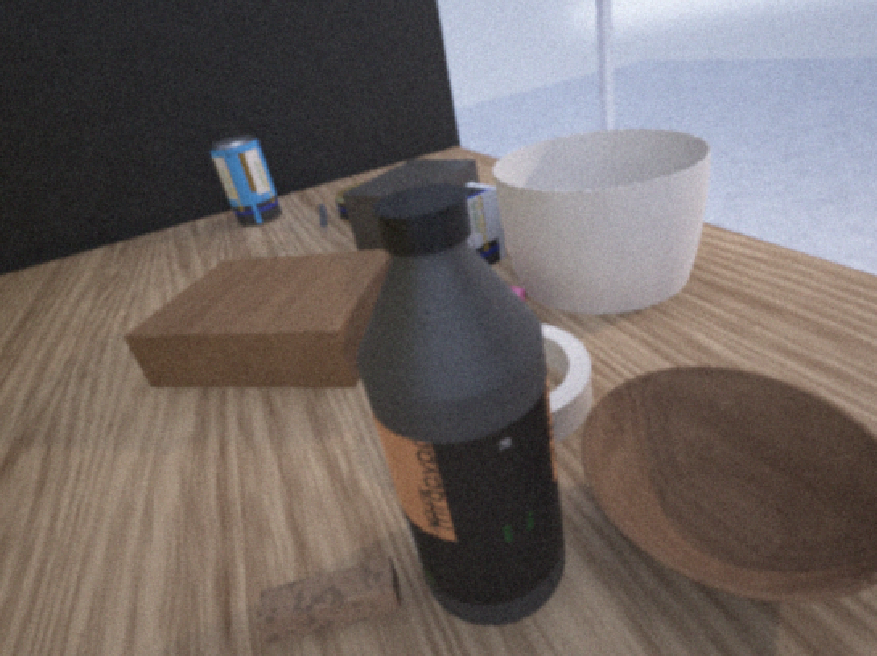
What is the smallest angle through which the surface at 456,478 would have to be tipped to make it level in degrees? 90
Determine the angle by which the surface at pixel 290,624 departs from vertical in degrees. 1
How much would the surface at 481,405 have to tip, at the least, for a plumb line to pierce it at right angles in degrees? 90
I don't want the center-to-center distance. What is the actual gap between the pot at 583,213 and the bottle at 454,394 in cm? 16.6
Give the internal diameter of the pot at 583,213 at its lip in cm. 16.5
